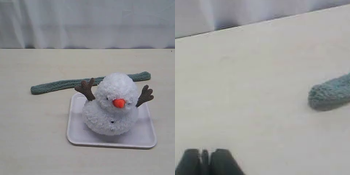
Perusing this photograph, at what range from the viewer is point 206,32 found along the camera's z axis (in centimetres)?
67.6

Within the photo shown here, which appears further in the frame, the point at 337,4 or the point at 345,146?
the point at 337,4

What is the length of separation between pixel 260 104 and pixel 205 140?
90 millimetres

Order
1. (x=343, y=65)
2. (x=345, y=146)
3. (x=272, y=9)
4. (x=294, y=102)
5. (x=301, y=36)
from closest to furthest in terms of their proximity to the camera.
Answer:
(x=345, y=146) < (x=294, y=102) < (x=343, y=65) < (x=301, y=36) < (x=272, y=9)

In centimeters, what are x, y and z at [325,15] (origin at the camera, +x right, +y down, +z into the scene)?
(11.2, -13.0, 67.6)

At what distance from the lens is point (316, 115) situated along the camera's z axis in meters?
0.440

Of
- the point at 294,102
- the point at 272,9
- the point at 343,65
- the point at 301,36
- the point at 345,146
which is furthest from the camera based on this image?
the point at 272,9

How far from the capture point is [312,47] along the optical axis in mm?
579

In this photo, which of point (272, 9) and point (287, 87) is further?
point (272, 9)

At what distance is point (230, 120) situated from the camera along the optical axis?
1.466 feet

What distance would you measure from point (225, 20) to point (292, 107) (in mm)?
283

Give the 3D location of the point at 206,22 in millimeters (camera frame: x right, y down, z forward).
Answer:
(-104, -123, 665)

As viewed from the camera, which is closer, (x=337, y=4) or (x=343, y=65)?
(x=343, y=65)

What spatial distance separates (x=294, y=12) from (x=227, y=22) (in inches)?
5.14

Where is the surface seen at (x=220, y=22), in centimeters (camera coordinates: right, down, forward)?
(-7.9, -12.2, 67.1)

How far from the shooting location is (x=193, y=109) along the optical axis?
0.475m

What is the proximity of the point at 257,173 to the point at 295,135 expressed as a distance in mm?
69

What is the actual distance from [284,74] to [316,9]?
0.798ft

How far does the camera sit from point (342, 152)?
1.267 feet

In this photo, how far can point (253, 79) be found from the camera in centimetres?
52.1

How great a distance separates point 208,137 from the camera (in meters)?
0.423

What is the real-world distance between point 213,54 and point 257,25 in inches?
4.75

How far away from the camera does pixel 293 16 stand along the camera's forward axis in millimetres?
689
